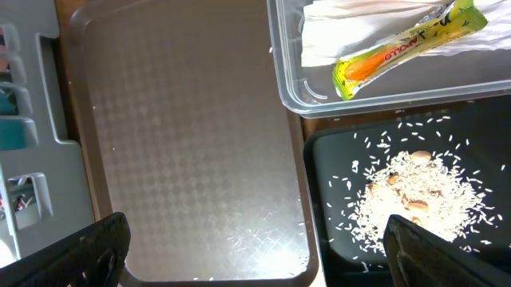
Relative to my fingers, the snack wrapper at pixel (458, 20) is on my right.
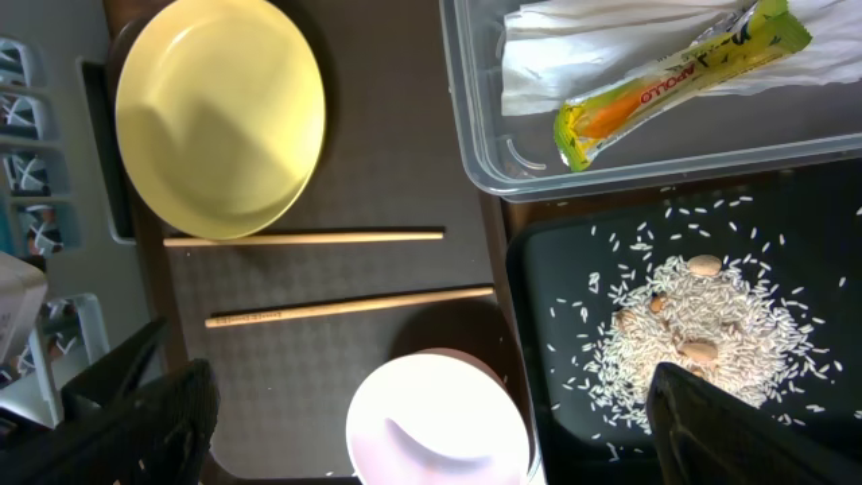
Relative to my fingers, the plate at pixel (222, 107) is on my left.
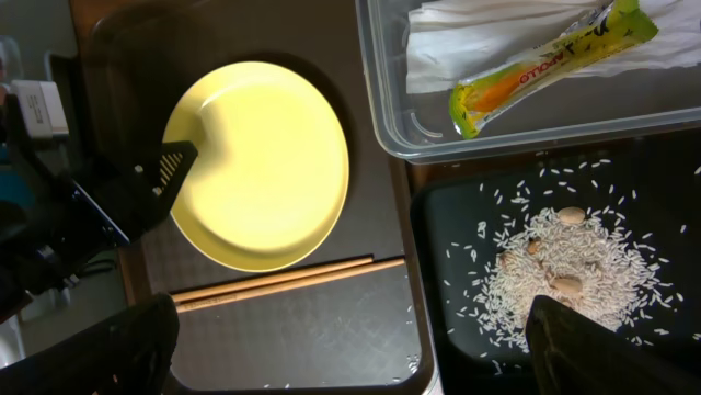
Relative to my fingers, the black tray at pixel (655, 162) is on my right.
